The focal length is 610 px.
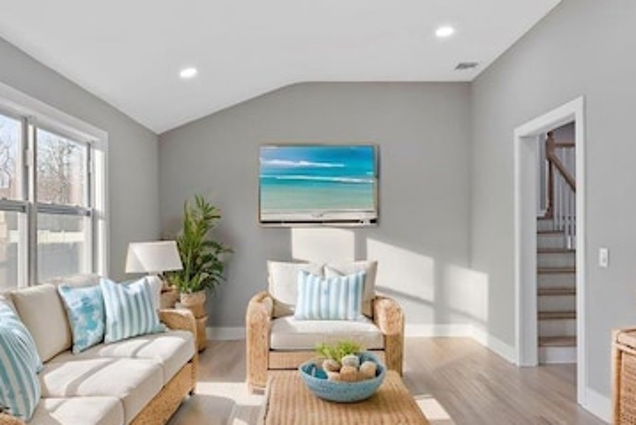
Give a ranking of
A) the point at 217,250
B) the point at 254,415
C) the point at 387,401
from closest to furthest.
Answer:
the point at 387,401, the point at 254,415, the point at 217,250

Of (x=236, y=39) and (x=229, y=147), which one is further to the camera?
(x=229, y=147)

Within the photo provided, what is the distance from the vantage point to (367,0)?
14.0 ft

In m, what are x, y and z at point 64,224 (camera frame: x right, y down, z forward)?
(-1.94, 0.09, 4.65)

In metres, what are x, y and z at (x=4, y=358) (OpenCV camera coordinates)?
(-1.24, 0.57, 2.40)

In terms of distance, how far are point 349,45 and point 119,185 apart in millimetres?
2432

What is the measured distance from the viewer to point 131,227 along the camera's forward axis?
5849 millimetres

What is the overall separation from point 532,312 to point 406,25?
2674 mm

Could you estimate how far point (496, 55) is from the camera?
583 centimetres

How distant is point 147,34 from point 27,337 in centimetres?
218

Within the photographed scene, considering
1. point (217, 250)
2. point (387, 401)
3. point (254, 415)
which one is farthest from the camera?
point (217, 250)

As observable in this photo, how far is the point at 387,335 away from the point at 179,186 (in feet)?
10.6

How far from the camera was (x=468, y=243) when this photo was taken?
6.74 metres

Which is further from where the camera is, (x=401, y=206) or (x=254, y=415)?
(x=401, y=206)

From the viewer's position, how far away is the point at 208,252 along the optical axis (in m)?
6.49

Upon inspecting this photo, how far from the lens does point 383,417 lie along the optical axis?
2.69m

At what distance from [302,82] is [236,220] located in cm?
168

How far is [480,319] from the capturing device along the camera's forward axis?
6.41 meters

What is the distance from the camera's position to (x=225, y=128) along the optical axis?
669 cm

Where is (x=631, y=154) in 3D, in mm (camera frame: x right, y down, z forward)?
(1863, -344, 3652)

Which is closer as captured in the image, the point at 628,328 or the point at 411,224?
the point at 628,328

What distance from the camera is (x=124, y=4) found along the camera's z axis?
3458mm

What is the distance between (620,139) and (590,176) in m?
0.41
